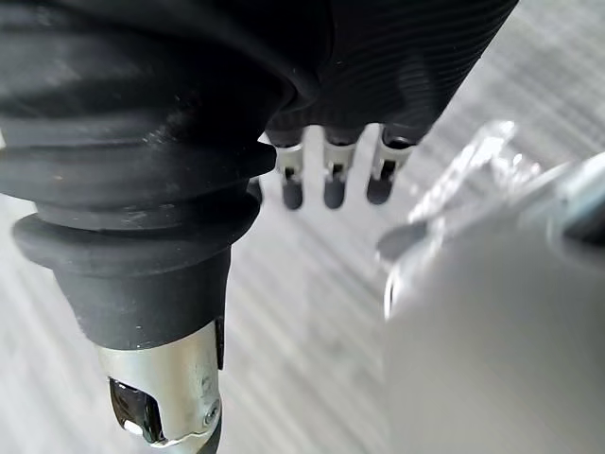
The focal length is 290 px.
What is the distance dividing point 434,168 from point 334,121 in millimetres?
497

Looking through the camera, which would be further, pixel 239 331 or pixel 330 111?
pixel 239 331

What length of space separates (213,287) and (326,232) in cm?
53.5

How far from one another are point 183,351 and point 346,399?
25.14 inches

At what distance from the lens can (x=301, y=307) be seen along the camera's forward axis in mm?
628

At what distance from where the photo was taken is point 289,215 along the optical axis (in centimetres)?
62.5

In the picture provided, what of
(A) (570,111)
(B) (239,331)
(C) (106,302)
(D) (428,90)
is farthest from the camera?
(B) (239,331)

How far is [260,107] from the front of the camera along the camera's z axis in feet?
0.21

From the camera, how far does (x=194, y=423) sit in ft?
0.26

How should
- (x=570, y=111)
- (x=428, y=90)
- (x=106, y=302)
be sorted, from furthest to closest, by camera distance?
(x=570, y=111) → (x=428, y=90) → (x=106, y=302)

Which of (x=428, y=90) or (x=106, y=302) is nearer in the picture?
(x=106, y=302)

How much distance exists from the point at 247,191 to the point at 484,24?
0.08 metres

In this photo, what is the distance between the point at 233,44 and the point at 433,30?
0.05m

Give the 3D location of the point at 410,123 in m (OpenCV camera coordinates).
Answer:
(0.047, -0.046, 0.115)

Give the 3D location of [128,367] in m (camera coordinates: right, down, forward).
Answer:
(-0.039, 0.030, 0.067)

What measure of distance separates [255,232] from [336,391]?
0.39 m

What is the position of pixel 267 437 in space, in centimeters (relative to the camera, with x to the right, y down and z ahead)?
(-6.6, 47.1, 68.0)

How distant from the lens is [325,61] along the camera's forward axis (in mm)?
68

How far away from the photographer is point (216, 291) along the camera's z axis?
0.08 metres

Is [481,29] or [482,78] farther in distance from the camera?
[482,78]

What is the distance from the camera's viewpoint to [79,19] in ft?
0.13

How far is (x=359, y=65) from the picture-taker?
0.07 meters

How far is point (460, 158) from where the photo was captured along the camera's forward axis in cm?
52.1
